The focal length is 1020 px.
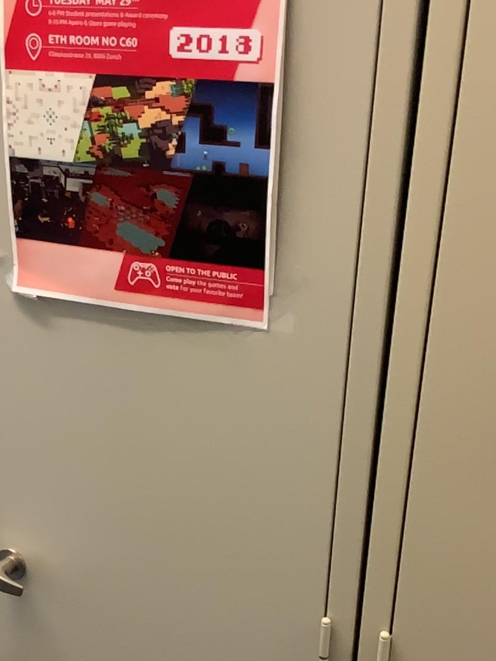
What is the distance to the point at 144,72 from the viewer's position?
3.22ft

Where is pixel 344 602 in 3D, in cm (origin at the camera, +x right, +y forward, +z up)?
(10, 104, -28)

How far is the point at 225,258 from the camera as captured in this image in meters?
1.00

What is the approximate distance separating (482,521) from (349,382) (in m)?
0.18

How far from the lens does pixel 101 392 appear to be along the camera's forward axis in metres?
1.10

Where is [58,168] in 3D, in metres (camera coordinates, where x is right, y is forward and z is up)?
(-0.19, 1.04, 0.16)

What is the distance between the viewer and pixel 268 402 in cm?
103

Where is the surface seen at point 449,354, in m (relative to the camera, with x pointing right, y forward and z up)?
(0.18, 0.94, -0.02)

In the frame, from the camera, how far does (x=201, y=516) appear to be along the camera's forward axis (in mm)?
1089

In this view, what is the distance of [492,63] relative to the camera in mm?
872

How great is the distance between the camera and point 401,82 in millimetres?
900

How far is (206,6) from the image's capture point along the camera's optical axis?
95 cm

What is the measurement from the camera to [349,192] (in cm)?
94
